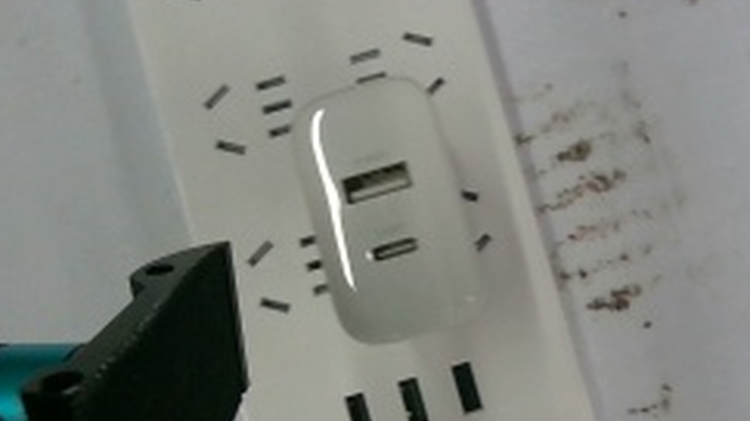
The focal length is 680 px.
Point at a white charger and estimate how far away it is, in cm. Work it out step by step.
Location: (379, 184)
Edge pixels: (354, 88), (419, 333)
Size in the image = sqrt((419 - 354)**2 + (333 - 88)**2) = 253 px
True size ~ 6.4 cm
Depth = focal length * true size / size in the image = 680 * 6.4 / 253 = 17.2 cm
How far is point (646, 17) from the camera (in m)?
0.201
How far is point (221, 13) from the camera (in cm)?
17.2
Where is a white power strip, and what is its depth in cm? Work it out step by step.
Location: (299, 1)
Edge pixels: (194, 233), (509, 141)
Size in the image = sqrt((509 - 194)**2 + (233 - 141)**2) = 328 px
True size ~ 8.4 cm
Depth = focal length * true size / size in the image = 680 * 8.4 / 328 = 17.4 cm
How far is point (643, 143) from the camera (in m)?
0.200
